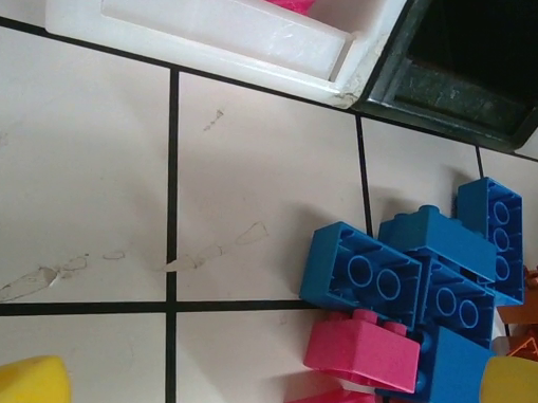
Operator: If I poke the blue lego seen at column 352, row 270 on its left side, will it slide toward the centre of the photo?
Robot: no
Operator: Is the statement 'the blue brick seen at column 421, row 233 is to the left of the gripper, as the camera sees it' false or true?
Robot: false
